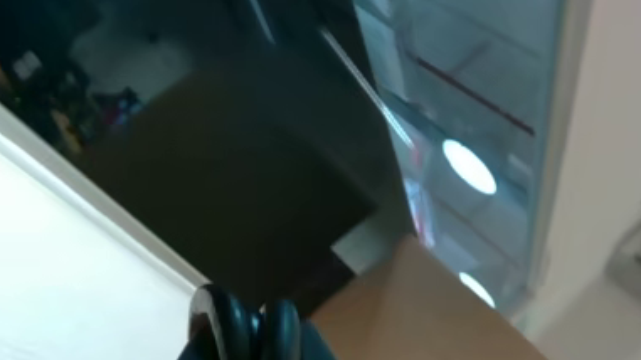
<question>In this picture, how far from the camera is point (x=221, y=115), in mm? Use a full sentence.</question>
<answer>The distance from the camera to point (x=221, y=115) is 881mm.</answer>
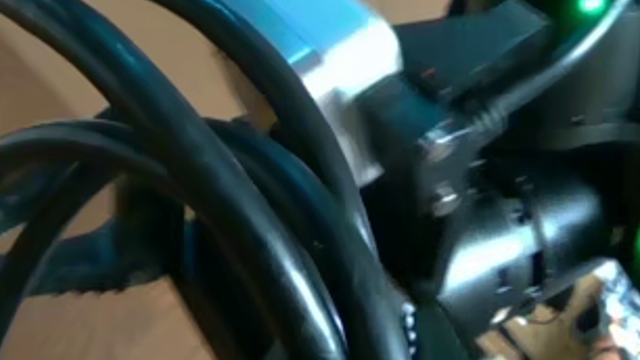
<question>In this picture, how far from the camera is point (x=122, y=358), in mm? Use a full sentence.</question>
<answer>The distance from the camera to point (x=122, y=358) is 713mm.</answer>
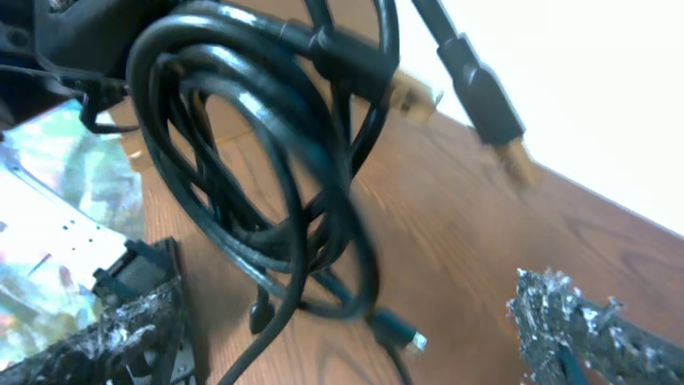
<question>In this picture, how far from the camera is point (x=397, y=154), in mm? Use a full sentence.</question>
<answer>The distance from the camera to point (x=397, y=154) is 830mm.</answer>
